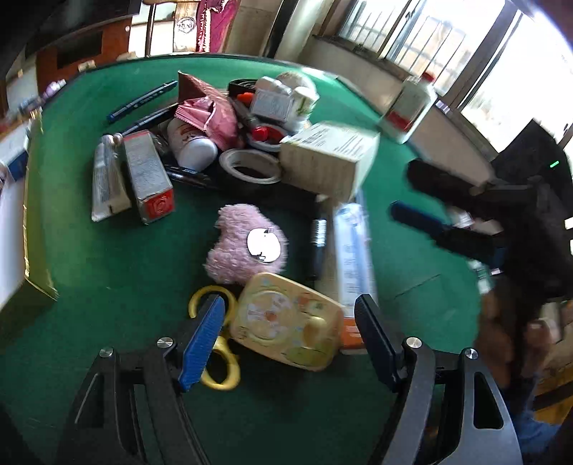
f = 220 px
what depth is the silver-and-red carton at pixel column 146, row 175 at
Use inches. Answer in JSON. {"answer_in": 5.2}
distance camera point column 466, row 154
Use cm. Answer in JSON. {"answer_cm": 78.2}
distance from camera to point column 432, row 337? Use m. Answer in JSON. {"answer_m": 0.176}
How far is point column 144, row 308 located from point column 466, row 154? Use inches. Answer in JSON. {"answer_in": 51.6}
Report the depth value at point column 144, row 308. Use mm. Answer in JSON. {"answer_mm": 117}
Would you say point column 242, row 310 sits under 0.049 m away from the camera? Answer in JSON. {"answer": false}
